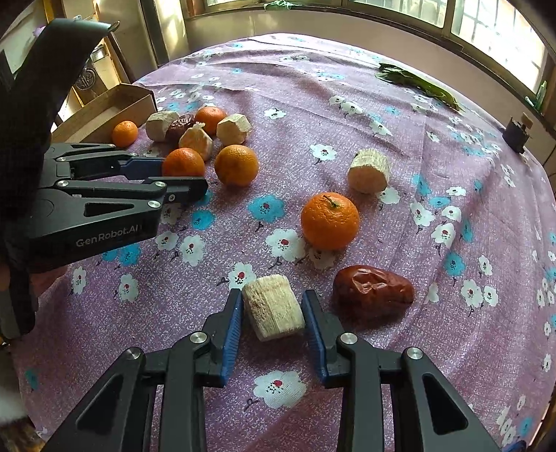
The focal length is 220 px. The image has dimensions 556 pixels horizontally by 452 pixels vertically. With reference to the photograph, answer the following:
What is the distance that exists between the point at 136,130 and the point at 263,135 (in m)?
0.165

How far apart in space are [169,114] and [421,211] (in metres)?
0.257

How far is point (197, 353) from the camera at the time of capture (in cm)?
6.5

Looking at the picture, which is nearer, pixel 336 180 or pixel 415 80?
pixel 336 180

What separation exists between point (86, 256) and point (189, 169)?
0.329 ft

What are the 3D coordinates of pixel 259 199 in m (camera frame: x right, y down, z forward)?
(-0.014, -0.020, 0.164)

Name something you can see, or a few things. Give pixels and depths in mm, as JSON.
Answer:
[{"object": "pale sugarcane chunk", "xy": [273, 307], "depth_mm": 100}]

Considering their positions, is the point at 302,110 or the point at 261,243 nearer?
the point at 261,243

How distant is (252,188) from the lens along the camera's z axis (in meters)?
0.171

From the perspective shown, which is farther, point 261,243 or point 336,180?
point 336,180

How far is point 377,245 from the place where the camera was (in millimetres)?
143

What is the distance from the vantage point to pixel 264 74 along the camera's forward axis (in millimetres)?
310

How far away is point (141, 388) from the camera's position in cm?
4.7

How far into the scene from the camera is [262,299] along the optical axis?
10.1 cm

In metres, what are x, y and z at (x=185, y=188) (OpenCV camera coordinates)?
(-0.064, -0.027, 0.144)

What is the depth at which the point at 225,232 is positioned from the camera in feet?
0.494

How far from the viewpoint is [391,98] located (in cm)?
26.2
